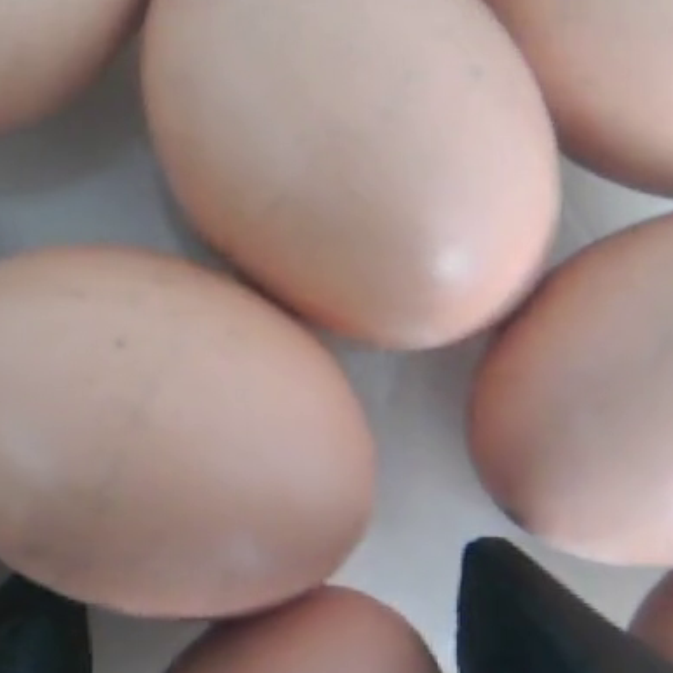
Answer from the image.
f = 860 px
Prompt: Is the brown egg at (x=354, y=145) less than 3.3 in from where the fingers end? Return a boolean.
Response: True

